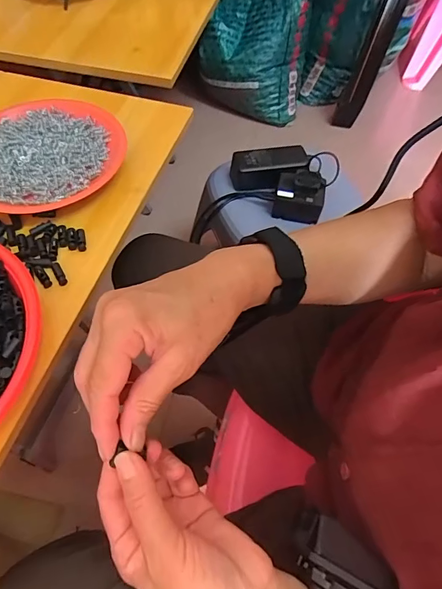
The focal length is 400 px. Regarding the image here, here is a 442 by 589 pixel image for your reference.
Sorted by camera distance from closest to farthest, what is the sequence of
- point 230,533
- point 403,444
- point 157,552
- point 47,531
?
1. point 157,552
2. point 230,533
3. point 403,444
4. point 47,531

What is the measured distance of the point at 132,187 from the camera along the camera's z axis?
1.449 ft

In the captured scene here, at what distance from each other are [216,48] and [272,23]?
0.177 meters

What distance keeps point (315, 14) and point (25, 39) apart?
892mm

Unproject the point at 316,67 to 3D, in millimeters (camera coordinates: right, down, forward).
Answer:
(299, -756, 1384)

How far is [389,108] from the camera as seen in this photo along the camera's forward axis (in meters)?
1.579

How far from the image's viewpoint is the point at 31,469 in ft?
2.255

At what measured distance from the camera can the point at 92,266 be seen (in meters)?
0.377

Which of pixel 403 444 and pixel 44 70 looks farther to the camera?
pixel 44 70

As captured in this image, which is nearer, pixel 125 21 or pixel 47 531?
pixel 47 531

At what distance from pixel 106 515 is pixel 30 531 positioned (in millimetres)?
559

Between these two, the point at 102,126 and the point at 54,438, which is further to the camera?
the point at 54,438

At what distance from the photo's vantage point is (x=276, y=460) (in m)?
0.484

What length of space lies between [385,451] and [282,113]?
1.257m

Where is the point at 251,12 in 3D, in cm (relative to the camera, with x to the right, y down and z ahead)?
(7.8, -85.6, 122.5)

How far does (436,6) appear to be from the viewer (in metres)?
1.342

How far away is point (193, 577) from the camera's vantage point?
0.696ft

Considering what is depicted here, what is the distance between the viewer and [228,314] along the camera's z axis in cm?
25.2

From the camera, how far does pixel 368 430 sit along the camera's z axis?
0.311 m

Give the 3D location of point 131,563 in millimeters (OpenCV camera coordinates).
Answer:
(-55, 160, 235)

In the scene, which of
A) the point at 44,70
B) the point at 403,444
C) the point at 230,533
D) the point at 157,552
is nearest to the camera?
the point at 157,552

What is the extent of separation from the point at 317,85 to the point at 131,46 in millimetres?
813

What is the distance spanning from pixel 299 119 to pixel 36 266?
51.43 inches
